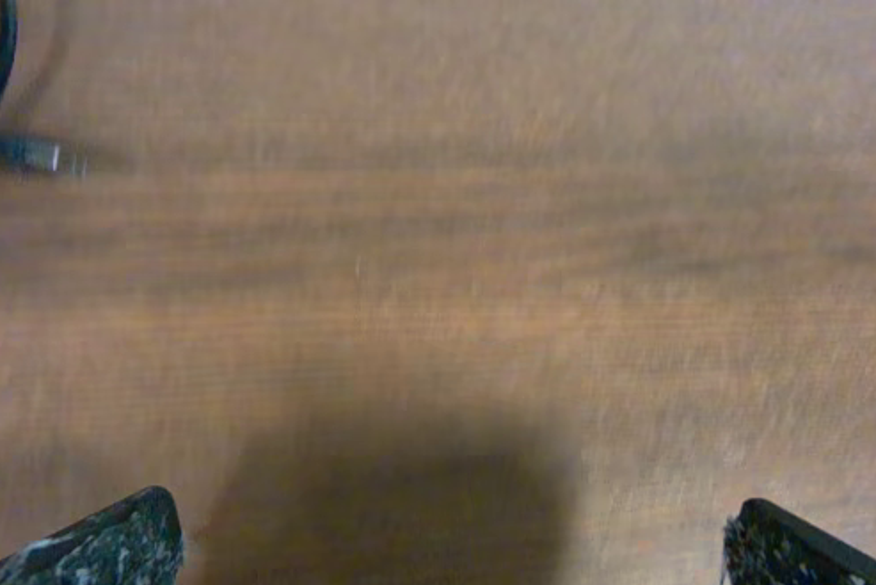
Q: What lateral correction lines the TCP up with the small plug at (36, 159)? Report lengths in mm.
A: 100 mm to the left
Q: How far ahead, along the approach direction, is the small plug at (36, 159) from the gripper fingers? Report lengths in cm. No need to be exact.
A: roughly 6 cm
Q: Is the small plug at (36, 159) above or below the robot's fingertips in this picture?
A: above
